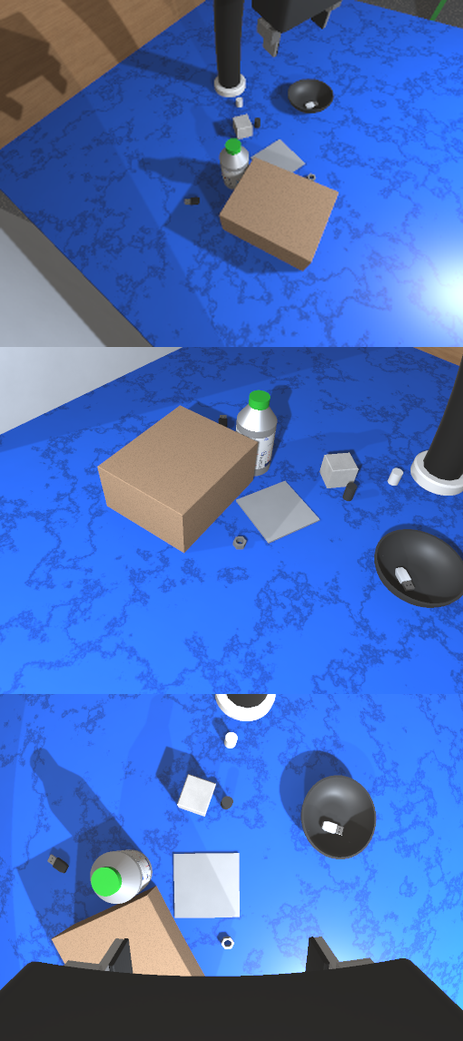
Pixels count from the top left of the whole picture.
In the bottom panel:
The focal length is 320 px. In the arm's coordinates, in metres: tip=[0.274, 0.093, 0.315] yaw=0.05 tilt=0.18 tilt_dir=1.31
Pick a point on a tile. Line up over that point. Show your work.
Tile: pixel (206, 885)
Spot straight below the gripper: (206, 882)
Error right in the image ≈ 0.000 m
Error up in the image ≈ -0.004 m
Image right, in the arm's axes = (cos(yaw), sin(yaw)) = (cos(0.05), sin(0.05)) = (0.999, 0.050)
Image up, in the arm's axes = (-sin(yaw), cos(yaw)) = (-0.050, 0.999)
Move = error right · image right + error up · image up = 0.000 · (0.999, 0.050) + (-0.004) · (-0.050, 0.999) = (0.000, -0.004) m
New position = tip + move = (0.274, 0.093) + (0.000, -0.004) = (0.274, 0.089) m
Length of the move = √(0.000² + (-0.004)²) = 0.004 m
Lined up before moving (within 0.02 m)? 0.004 < 0.02, so yes
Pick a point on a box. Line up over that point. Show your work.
Box: pixel (143, 932)
Spot straight below the gripper: (206, 882)
Error right in the image ≈ -0.076 m
Error up in the image ≈ -0.050 m
Image right, in the arm's axes = (cos(yaw), sin(yaw)) = (cos(0.05), sin(0.05)) = (0.999, 0.050)
Image up, in the arm's axes = (-sin(yaw), cos(yaw)) = (-0.050, 0.999)
Move = error right · image right + error up · image up = -0.076 · (0.999, 0.050) + (-0.050) · (-0.050, 0.999) = (-0.073, -0.054) m
New position = tip + move = (0.274, 0.093) + (-0.073, -0.054) = (0.201, 0.039) m
Length of the move = √((-0.073)² + (-0.054)²) = 0.091 m
Lined up before moving (within 0.02 m)? 0.091 ≥ 0.02, so no
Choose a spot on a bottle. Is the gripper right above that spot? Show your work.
Bottle: pixel (120, 875)
Spot straight below the gripper: (206, 882)
Error right in the image ≈ -0.092 m
Error up in the image ≈ 0.022 m
Image right, in the arm's axes = (cos(yaw), sin(yaw)) = (cos(0.05), sin(0.05)) = (0.999, 0.050)
Image up, in the arm's axes = (-sin(yaw), cos(yaw)) = (-0.050, 0.999)
Move = error right · image right + error up · image up = -0.092 · (0.999, 0.050) + 0.022 · (-0.050, 0.999) = (-0.093, 0.017) m
New position = tip + move = (0.274, 0.093) + (-0.093, 0.017) = (0.181, 0.110) m
Length of the move = √((-0.093)² + 0.017²) = 0.095 m
Lined up (within 0.02 m)? 0.095 ≥ 0.02, so no
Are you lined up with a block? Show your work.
Block: pixel (196, 795)
Spot straight below the gripper: (206, 882)
Error right in the image ≈ -0.013 m
Error up in the image ≈ 0.115 m
Image right, in the arm's axes = (cos(yaw), sin(yaw)) = (cos(0.05), sin(0.05)) = (0.999, 0.050)
Image up, in the arm's axes = (-sin(yaw), cos(yaw)) = (-0.050, 0.999)
Move = error right · image right + error up · image up = -0.013 · (0.999, 0.050) + 0.115 · (-0.050, 0.999) = (-0.019, 0.114) m
New position = tip + move = (0.274, 0.093) + (-0.019, 0.114) = (0.255, 0.207) m
Length of the move = √((-0.019)² + 0.114²) = 0.116 m
Lined up (within 0.02 m)? 0.116 ≥ 0.02, so no
